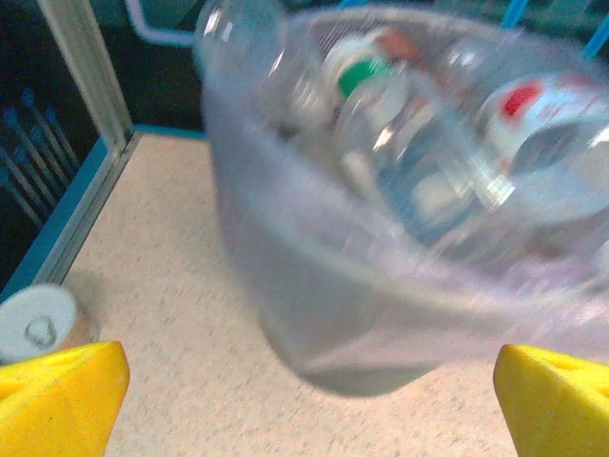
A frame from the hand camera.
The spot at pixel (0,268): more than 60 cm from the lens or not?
no

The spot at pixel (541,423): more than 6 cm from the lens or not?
yes

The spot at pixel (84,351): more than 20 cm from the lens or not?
no

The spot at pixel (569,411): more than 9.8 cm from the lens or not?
no

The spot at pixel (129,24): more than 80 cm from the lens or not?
no

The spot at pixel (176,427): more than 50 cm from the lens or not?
no

